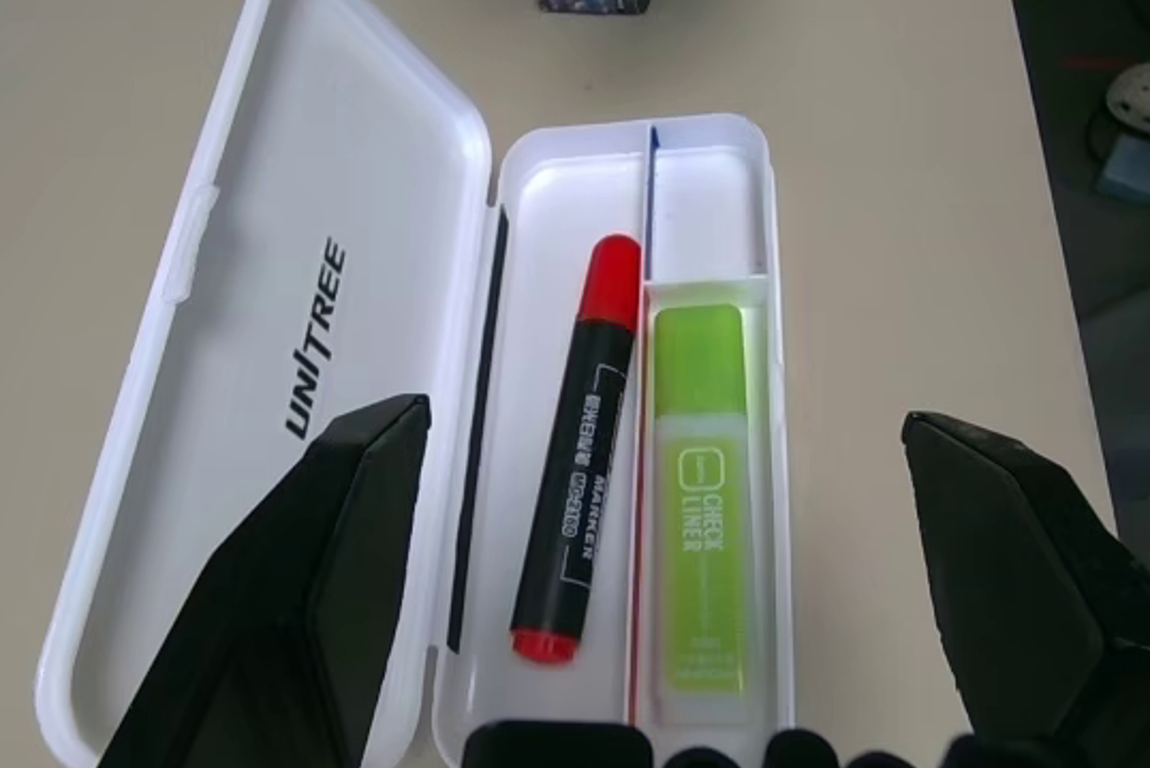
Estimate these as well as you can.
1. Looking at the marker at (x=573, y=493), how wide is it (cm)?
About 1.7 cm
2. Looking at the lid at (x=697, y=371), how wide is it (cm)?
About 2.5 cm
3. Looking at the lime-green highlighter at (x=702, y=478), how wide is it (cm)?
About 2.4 cm
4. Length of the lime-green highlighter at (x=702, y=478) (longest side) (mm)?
About 114 mm
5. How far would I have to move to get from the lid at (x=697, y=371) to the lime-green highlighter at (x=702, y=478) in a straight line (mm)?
About 32 mm
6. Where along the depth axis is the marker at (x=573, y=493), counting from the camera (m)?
About 0.223 m
